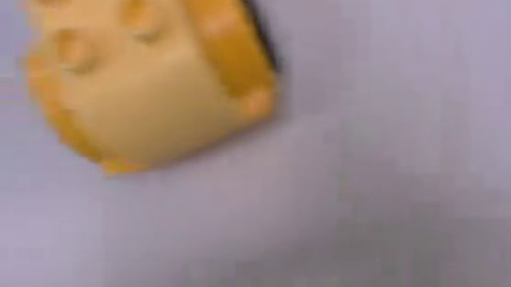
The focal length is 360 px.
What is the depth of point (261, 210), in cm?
11.5
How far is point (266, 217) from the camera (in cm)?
11.5
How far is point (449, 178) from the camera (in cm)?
11.1
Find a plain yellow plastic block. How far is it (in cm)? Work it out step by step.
Location: (149, 66)
Opposite edges: (29, 80), (250, 20)
Apparent size = √((250 − 29)² + (80 − 20)²) = 229 px
Actual size ≈ 5.0 cm
Depth = focal length × actual size / apparent size = 360 × 5.0 / 229 = 7.9 cm
